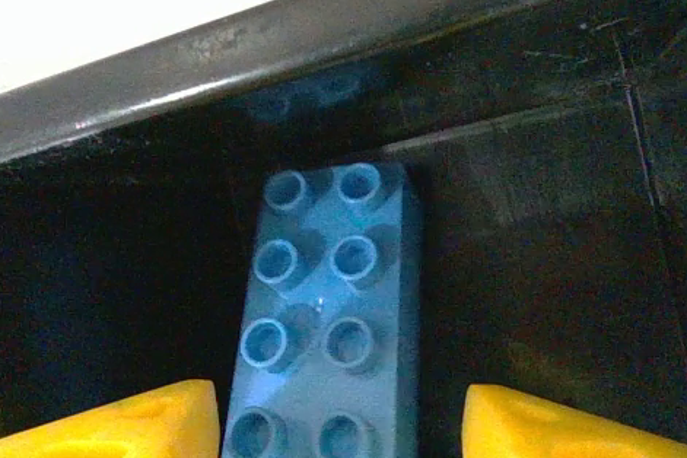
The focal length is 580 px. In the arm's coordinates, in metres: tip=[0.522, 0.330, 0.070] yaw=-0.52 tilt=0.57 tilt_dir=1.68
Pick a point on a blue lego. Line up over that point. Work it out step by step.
Blue lego: pixel (324, 387)
Spot straight below the gripper: (359, 396)
Gap right in the picture ≈ -0.007 m
Gap up in the picture ≈ 0.000 m
Picture right, in the arm's axes = (cos(yaw), sin(yaw)) = (cos(-0.52), sin(-0.52)) = (0.868, -0.497)
Picture up, in the arm's axes = (-sin(yaw), cos(yaw)) = (0.497, 0.868)
Move = gap right × picture right + gap up × picture up = -0.007 × (0.868, -0.497) + 0.000 × (0.497, 0.868) = (-0.006, 0.003) m
Goal = tip + move = (0.522, 0.330) + (-0.006, 0.003) = (0.516, 0.333) m
Length of the move = √((-0.006)² + 0.003²) = 0.007 m
Lined up before moving (within 0.02 m)? 0.007 < 0.02, so yes
